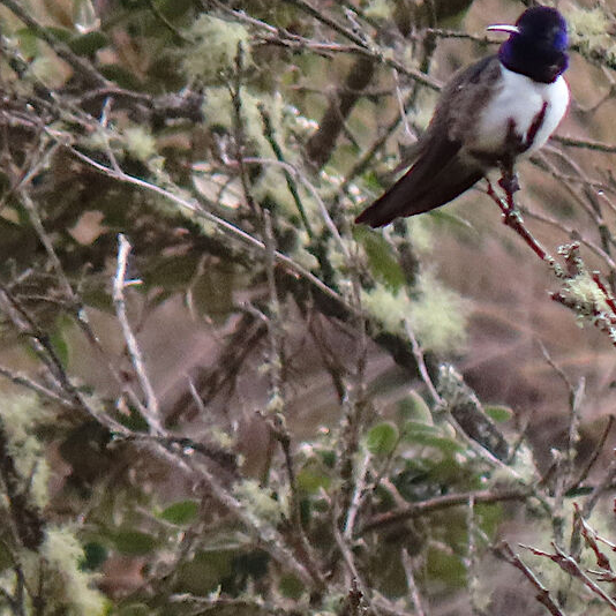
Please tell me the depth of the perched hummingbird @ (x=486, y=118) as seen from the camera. approx. 52.4 cm
